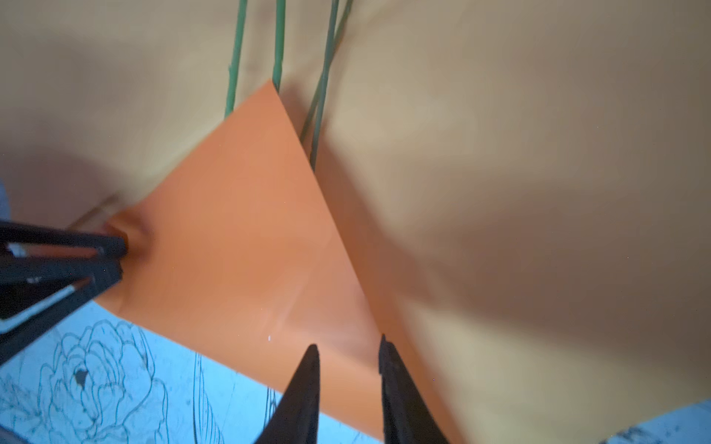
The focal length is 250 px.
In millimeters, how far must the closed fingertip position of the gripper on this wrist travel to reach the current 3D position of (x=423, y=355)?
84

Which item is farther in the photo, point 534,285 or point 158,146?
point 158,146

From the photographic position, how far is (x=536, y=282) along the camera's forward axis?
14.5 centimetres

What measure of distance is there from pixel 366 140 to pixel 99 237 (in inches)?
8.10

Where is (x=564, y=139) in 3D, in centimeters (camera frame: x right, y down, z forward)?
(12.4, -4.1, 14.3)

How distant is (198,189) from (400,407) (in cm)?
18.6

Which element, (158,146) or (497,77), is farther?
(158,146)

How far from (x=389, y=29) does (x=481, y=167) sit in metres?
0.103

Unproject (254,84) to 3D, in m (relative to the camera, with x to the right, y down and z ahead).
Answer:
(-0.068, -0.089, 0.180)

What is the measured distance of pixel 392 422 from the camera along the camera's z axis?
73 mm

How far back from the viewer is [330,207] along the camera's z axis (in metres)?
0.167

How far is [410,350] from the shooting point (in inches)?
6.21

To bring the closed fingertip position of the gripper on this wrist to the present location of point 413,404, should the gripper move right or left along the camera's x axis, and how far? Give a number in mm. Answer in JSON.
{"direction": "right", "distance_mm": 18}

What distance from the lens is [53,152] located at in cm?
21.7

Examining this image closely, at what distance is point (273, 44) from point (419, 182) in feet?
0.452

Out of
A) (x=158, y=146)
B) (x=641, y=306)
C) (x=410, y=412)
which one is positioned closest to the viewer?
(x=410, y=412)

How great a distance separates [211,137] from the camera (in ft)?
0.604

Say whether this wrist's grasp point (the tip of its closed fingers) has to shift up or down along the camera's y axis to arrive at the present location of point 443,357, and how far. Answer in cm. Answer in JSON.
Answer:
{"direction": "down", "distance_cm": 3.1}

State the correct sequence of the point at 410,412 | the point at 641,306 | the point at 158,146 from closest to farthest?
the point at 410,412 < the point at 641,306 < the point at 158,146

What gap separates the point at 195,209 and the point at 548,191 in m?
0.233

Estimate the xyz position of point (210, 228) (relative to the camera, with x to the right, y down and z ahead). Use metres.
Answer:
(-0.102, 0.009, 0.184)

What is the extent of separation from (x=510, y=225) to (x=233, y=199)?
181 millimetres

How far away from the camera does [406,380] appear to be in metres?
0.074

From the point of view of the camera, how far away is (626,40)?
0.454 feet

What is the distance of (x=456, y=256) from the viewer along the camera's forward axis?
153 millimetres

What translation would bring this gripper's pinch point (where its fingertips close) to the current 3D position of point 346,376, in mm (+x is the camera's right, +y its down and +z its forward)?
(-1, 49, 70)

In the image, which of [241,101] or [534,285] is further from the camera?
[241,101]
